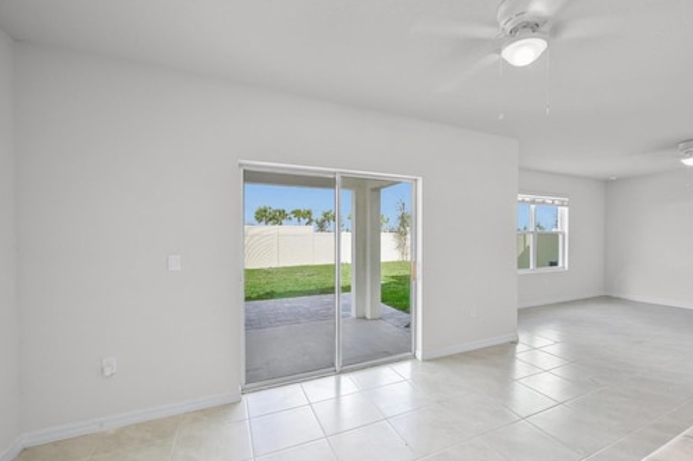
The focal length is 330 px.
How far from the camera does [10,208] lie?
237 centimetres

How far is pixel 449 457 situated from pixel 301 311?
386 cm

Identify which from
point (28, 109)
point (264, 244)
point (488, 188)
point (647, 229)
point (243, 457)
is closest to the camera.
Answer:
point (243, 457)

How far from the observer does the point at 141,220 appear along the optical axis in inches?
105

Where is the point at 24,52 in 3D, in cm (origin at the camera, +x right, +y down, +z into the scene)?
(-206, -114, 251)

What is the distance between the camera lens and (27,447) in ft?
7.66

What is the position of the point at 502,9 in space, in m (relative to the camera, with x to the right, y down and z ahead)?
(0.88, -1.22, 1.81)

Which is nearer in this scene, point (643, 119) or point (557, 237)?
point (643, 119)

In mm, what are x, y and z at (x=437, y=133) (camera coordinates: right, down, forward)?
(1061, -1088, 3687)

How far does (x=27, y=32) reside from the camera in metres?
2.41

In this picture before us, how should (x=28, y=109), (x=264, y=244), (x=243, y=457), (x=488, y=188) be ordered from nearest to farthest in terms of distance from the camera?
(x=243, y=457) → (x=28, y=109) → (x=264, y=244) → (x=488, y=188)

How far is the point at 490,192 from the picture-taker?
3939 mm

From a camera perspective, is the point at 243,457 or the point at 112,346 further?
the point at 112,346

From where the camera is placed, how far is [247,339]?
423 centimetres

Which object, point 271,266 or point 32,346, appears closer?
point 32,346

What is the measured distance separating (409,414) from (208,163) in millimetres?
2573

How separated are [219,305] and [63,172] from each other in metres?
1.38

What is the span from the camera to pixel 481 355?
354cm

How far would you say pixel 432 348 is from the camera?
3.54 metres

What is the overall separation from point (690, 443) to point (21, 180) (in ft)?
11.3

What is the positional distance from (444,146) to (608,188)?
18.9ft

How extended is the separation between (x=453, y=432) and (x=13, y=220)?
326 cm

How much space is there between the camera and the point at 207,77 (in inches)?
114
